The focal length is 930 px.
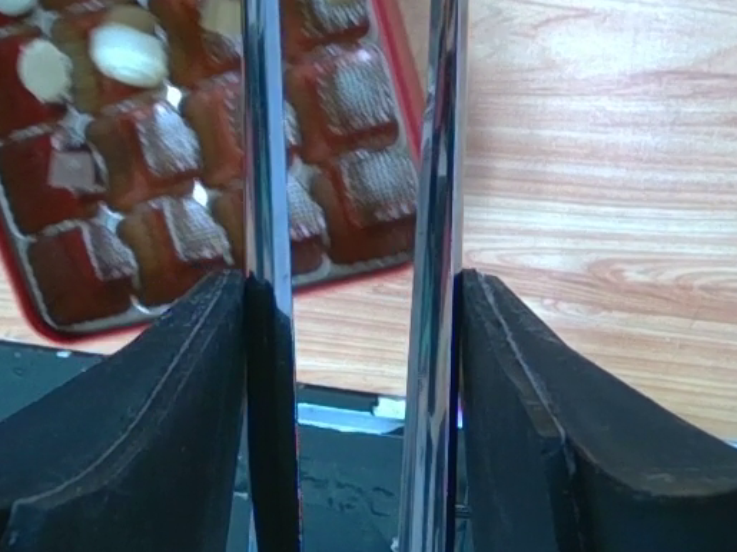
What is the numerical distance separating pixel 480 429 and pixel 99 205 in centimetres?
30.6

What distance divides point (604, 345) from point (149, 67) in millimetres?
237

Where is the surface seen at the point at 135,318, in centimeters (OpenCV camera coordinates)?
(-10.0, 1.7, 39.8)

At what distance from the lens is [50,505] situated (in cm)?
5.7

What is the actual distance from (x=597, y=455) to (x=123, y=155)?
33.0 cm

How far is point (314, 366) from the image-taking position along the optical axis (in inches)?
17.80

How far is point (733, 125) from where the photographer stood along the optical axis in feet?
1.273

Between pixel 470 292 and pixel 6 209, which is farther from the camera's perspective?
pixel 6 209

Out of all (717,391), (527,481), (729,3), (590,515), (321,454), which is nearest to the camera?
(590,515)

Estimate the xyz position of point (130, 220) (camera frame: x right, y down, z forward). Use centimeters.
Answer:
(-10.0, -2.4, 38.6)

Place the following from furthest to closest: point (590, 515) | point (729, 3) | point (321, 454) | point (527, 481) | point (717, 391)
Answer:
point (321, 454) → point (717, 391) → point (729, 3) → point (527, 481) → point (590, 515)

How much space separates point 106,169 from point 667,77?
0.782 ft

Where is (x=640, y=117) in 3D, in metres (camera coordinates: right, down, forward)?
(0.116, -0.068, 0.392)

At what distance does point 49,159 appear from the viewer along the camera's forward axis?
14.86 inches

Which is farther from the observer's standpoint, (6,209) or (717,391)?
(717,391)

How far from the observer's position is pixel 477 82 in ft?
1.295

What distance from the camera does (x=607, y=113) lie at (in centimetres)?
39.3

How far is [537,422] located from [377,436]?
1.242 feet

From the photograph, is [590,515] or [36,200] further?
[36,200]

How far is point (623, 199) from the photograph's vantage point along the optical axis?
40.5 centimetres

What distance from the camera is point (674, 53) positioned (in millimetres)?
381

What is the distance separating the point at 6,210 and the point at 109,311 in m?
0.060

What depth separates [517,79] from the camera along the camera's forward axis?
392 millimetres
